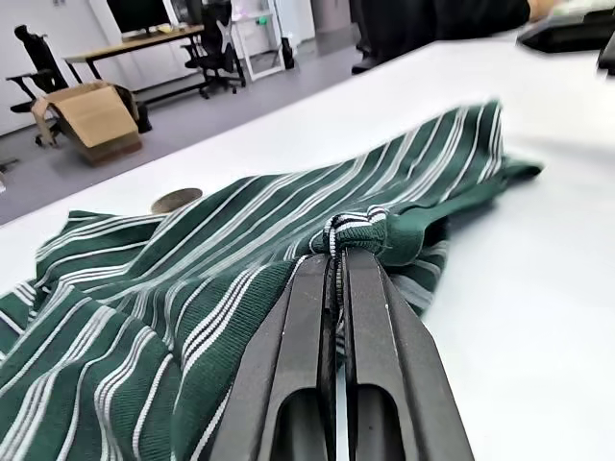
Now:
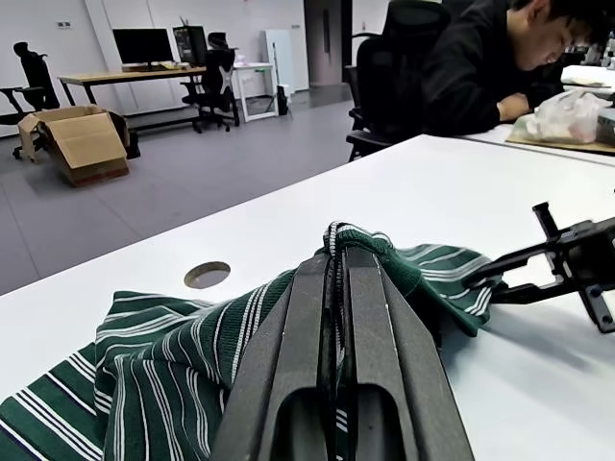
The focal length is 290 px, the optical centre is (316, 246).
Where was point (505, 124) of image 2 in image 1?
[534, 21]
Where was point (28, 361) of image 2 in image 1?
out of view
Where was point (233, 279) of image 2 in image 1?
hidden
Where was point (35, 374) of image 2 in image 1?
out of view
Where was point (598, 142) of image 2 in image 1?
out of view
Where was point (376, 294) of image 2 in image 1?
on the gripper
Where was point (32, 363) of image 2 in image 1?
out of view
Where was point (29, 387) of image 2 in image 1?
out of view
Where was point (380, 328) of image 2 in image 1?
on the gripper
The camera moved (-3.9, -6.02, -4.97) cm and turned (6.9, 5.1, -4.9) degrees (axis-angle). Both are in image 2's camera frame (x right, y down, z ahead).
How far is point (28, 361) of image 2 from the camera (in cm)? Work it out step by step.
Same point in image 1: out of view, so can't triangulate
Depth by eye ≈ 25.0 cm
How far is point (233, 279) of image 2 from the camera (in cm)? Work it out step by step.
Same point in image 1: hidden, so can't triangulate
Depth by eye ≈ 33.5 cm
